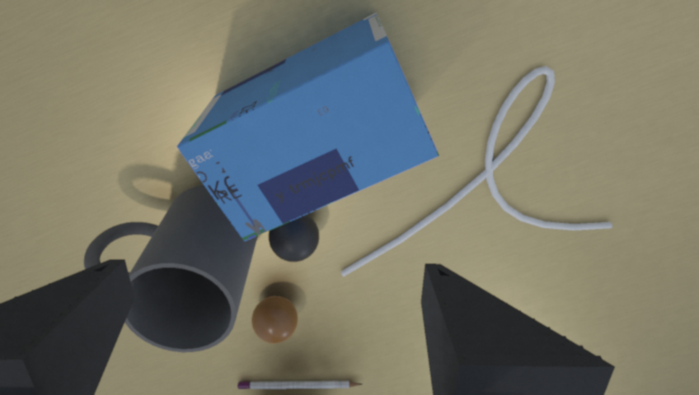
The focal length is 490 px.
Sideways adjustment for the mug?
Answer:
10 centimeters left
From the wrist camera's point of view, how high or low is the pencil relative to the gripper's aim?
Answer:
29 centimeters down
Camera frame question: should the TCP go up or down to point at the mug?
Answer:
down
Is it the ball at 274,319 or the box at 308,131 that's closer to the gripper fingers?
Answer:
the box
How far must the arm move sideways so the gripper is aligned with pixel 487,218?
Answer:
14 centimeters right
